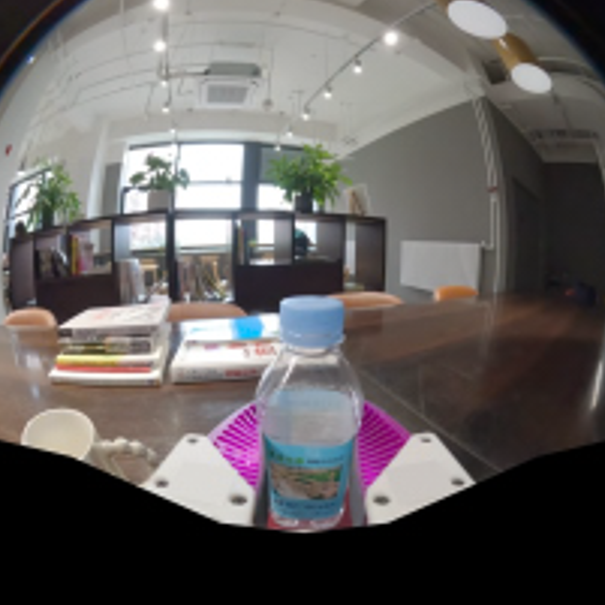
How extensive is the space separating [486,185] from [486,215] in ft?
1.256

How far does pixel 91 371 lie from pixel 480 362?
70.0 cm

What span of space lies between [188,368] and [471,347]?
56.5 centimetres

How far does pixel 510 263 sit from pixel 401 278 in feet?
6.190

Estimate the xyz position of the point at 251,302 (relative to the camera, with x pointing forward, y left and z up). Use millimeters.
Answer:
(1541, 302, -1)

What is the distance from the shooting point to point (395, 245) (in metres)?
4.176

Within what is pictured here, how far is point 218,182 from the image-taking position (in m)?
5.372

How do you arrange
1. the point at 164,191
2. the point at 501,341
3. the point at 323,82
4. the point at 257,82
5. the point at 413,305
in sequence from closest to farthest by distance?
the point at 501,341 → the point at 413,305 → the point at 164,191 → the point at 257,82 → the point at 323,82

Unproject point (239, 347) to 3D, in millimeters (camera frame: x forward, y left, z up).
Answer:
(451, 111, -80)

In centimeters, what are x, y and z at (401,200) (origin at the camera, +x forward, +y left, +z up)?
(392.0, -164.9, 168.9)

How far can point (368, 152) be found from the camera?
15.105ft

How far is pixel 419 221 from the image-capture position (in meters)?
3.592

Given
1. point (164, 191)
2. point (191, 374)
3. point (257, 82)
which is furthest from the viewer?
point (257, 82)

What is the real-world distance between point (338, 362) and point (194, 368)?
1.030 ft

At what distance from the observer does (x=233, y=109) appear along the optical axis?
15.077ft

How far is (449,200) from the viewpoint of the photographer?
2.961m

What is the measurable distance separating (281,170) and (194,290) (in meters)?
1.004

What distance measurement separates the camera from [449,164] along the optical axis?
9.260 ft

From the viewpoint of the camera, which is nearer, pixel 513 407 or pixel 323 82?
pixel 513 407

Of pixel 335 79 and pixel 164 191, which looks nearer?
pixel 164 191

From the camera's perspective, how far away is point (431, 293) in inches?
135.51

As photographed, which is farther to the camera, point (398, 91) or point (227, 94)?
point (398, 91)

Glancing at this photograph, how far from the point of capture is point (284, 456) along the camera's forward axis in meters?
0.122
